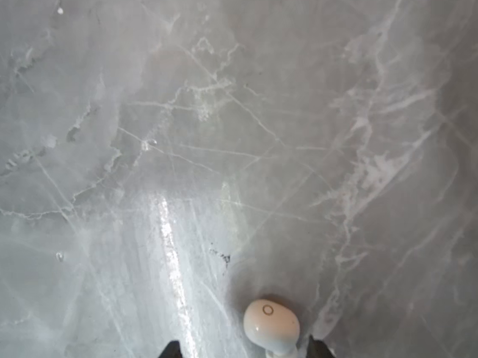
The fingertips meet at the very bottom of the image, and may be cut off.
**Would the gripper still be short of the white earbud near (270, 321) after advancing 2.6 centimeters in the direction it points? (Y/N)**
N.

